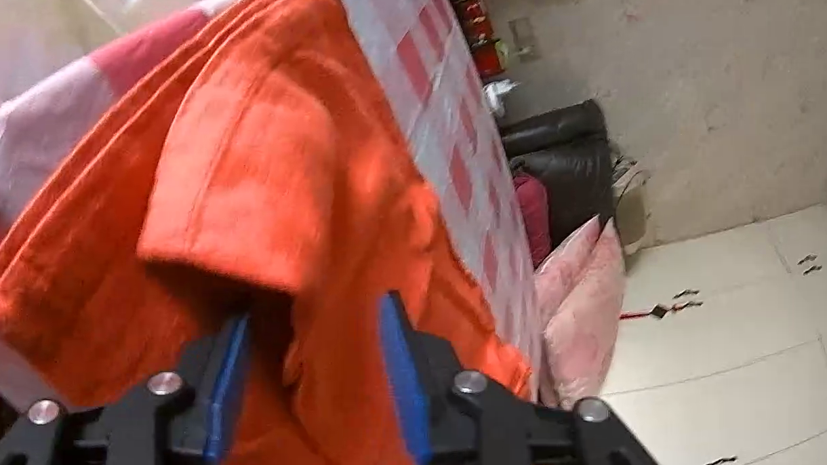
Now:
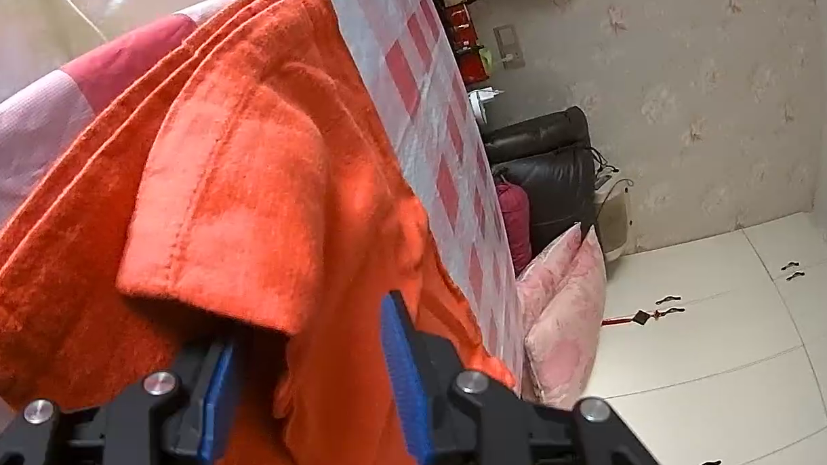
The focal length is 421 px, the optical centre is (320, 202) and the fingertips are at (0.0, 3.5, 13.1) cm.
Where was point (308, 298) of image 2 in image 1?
[314, 260]
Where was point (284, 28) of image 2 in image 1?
[294, 19]
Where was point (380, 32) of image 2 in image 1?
[391, 24]
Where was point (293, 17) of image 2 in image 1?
[303, 9]
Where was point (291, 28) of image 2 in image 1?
[302, 19]
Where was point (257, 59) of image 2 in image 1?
[269, 47]
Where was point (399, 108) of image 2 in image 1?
[410, 97]
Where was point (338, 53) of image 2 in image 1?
[348, 44]
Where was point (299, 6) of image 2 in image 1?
out of view
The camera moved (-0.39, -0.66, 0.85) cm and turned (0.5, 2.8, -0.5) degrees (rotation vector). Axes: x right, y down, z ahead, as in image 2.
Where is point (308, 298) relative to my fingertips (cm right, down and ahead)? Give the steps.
In image 1: (314, 260)
Lens distortion: small
With the camera's turn undone = (314, 260) rotated by (-0.5, -2.8, 0.5) degrees = (293, 264)
Disparity in y = 264 - 298 = -34 px
Pixels from centre = 264 - 202 = 62 px
Depth = (focal length * move down - pixels from centre * move ahead) / disparity = (421 * (-0.66) - 62 * 0.85) / (-34) = (-277.86 - 52.7) / (-34) = -330.56 / (-34) = 9.7 cm
Right of the camera = (x - centre x) * depth / focal length = (308 - 320) * 9.7 / 421 = -0.3 cm
Down from the camera = (y - centre y) * depth / focal length = (298 - 202) * 9.7 / 421 = 2.2 cm
From the fingertips = (right, down, depth) - fingertips = (-0.3, 2.2, 9.7) - (0.0, 3.5, 13.1) = (-0.3, -1.3, -3.4) cm
If I closed now, would that point be between the fingertips? no
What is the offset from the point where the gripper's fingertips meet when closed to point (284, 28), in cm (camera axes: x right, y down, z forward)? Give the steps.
In image 1: (294, 19)
Lens distortion: small
With the camera's turn undone = (294, 19) rotated by (-0.5, -2.8, 0.5) degrees = (275, 22)
Disparity in x = 275 - 284 = -9 px, too small to triangulate
Depth by eye ~ 15.6 cm
Right of the camera ~ -1.4 cm
Down from the camera ~ -6.9 cm
From the fingertips = (right, down, depth) - fingertips = (-1.4, -6.9, 15.6) - (0.0, 3.5, 13.1) = (-1.4, -10.4, 2.5) cm
If I closed now, would that point be between the fingertips? no
